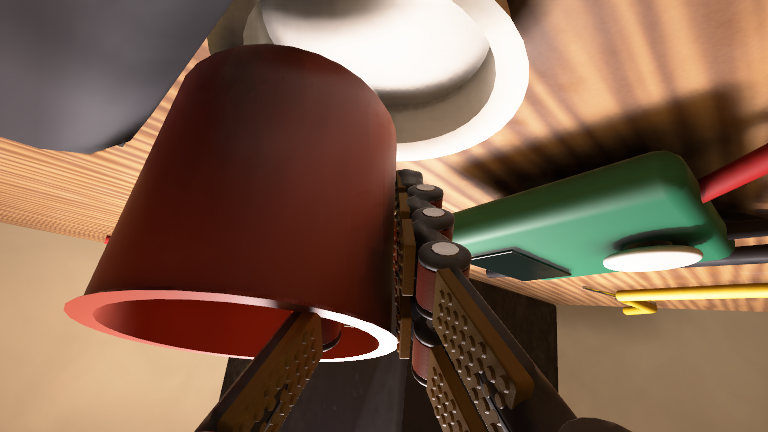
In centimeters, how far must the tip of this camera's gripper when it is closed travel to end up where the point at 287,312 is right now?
6.8

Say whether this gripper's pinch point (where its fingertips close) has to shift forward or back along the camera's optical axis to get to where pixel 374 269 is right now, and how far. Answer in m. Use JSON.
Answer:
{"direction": "back", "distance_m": 0.048}

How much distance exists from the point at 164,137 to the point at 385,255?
0.284ft

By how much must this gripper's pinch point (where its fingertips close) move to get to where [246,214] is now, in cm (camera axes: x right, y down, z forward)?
(-3.8, -0.5, -6.8)

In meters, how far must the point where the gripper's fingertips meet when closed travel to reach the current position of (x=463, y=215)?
0.184

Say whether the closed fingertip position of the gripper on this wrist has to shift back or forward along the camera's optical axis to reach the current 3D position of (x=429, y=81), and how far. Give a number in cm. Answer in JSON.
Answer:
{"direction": "forward", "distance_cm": 5.4}

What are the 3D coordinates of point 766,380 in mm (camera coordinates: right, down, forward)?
(1800, 774, 1709)

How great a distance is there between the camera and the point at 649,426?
1957 mm

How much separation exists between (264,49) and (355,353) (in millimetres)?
129

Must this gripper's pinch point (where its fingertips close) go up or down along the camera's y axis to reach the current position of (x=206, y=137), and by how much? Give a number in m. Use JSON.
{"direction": "up", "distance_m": 0.030}

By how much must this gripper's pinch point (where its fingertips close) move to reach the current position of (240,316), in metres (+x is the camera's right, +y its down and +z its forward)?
(-0.070, 0.045, 0.010)

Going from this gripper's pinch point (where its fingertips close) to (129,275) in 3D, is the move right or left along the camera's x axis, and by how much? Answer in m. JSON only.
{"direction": "left", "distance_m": 0.065}

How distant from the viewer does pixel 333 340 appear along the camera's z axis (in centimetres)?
11.1

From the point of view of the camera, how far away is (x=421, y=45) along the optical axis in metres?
0.196

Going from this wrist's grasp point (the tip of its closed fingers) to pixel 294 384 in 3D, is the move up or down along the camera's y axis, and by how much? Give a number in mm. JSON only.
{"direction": "down", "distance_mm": 36}

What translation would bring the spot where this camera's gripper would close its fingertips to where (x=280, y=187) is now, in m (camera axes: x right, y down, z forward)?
(-0.030, -0.013, -0.061)

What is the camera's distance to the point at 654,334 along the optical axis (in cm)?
205.5

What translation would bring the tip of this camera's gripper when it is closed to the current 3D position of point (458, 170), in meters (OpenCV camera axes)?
(0.073, -0.049, 0.184)

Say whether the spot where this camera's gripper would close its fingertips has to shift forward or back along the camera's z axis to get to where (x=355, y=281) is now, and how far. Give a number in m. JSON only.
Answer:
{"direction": "back", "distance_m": 0.058}

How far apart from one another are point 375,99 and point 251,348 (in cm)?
13.0
